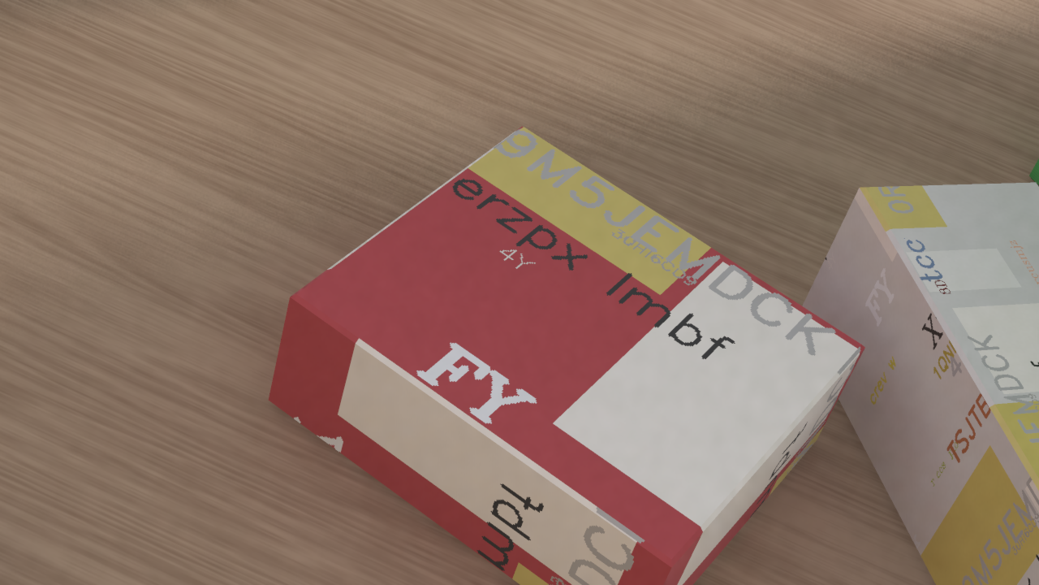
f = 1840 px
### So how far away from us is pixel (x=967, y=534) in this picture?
347 mm

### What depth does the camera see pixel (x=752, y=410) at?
337 mm

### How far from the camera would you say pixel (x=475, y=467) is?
325 mm

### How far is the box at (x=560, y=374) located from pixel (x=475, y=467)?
24 mm

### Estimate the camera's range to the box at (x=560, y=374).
333 mm

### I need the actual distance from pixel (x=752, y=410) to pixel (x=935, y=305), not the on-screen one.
45 mm

